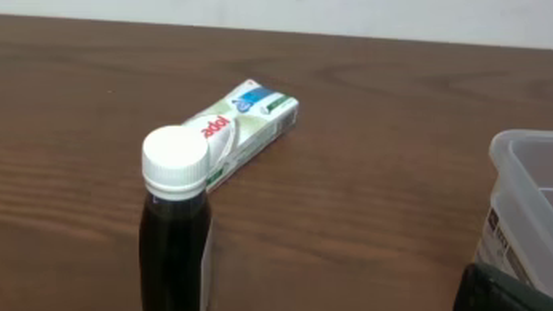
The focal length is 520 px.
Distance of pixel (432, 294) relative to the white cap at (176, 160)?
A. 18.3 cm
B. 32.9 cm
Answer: A
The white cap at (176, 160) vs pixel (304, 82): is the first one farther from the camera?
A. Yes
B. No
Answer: B
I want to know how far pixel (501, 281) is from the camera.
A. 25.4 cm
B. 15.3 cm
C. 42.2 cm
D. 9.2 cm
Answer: D
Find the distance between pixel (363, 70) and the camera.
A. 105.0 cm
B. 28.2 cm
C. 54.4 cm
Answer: C
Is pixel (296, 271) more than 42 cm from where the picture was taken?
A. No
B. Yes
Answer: A
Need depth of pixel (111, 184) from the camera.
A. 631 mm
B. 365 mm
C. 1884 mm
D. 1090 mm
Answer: B
